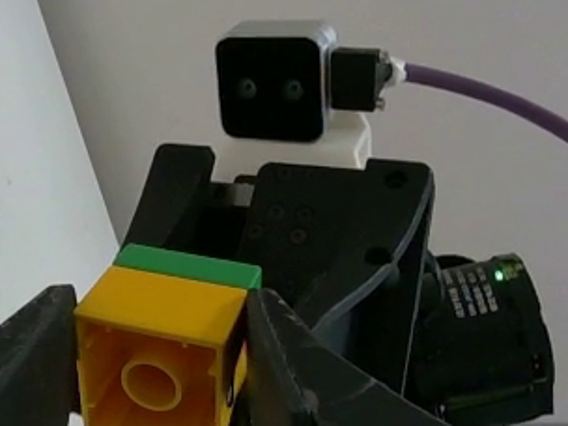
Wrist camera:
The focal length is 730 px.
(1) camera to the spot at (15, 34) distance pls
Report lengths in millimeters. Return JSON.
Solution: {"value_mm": 656}
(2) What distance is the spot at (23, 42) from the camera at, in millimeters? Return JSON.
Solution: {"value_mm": 668}
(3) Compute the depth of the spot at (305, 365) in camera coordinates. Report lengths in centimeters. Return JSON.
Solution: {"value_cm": 10.0}
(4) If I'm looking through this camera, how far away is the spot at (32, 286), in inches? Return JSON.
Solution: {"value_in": 21.4}
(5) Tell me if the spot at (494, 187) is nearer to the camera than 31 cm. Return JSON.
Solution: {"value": false}
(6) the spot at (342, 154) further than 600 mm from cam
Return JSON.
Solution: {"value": false}
